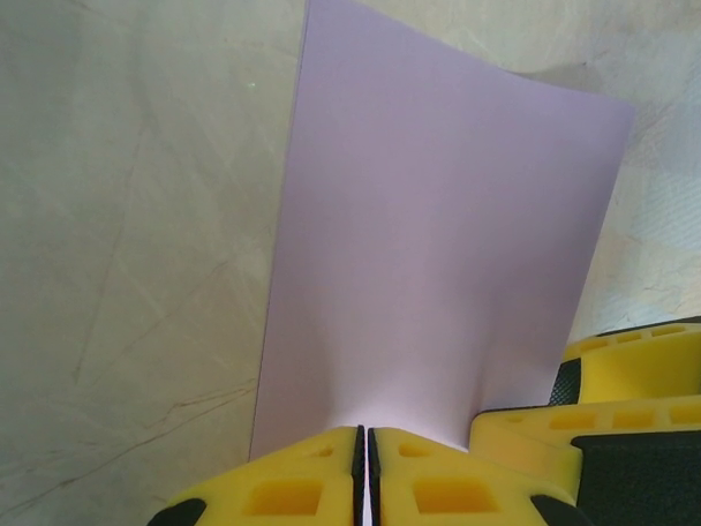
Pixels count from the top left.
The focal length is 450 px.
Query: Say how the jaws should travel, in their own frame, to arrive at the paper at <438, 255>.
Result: right 0.016 m, then up 0.032 m, then forward 0.026 m
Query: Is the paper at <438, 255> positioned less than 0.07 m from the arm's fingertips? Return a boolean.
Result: true
